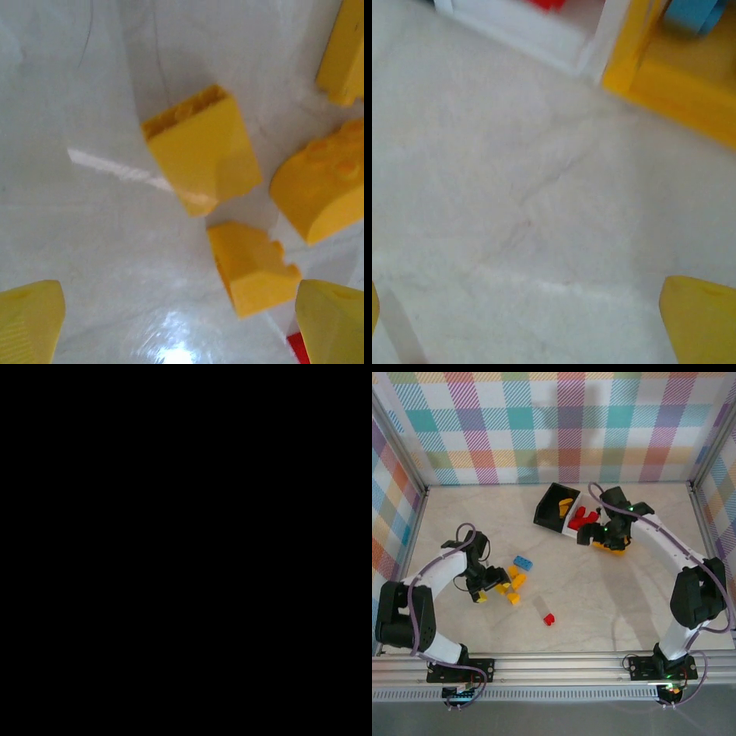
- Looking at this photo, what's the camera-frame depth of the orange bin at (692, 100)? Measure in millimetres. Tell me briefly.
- 151mm from the camera.
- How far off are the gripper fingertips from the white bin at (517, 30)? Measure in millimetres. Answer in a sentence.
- The fingertips are 150mm from the white bin at (517, 30).
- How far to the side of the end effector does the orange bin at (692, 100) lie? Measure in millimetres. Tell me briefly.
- Probably 87mm to the right.
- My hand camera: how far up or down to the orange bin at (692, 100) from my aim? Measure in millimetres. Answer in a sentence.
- Offset is 41mm up.
